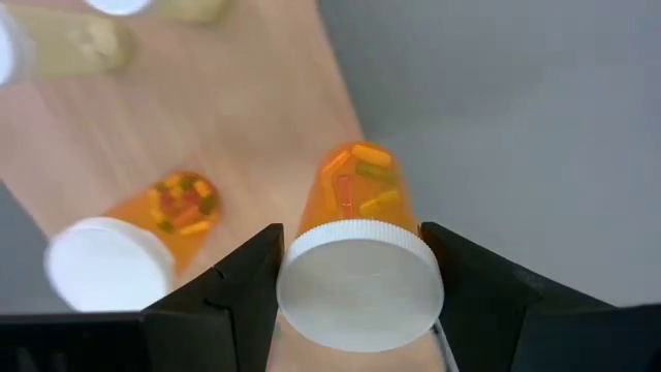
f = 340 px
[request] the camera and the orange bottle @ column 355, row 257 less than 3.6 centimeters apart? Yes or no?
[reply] No.
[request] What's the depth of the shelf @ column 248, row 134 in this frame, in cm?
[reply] Roughly 16.6 centimeters.
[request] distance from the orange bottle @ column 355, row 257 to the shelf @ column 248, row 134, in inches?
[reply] Roughly 4.1 inches.
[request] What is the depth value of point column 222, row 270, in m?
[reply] Roughly 0.074 meters.
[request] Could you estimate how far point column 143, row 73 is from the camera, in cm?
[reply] Roughly 15.8 centimeters.
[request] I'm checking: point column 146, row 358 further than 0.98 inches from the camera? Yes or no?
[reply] Yes.
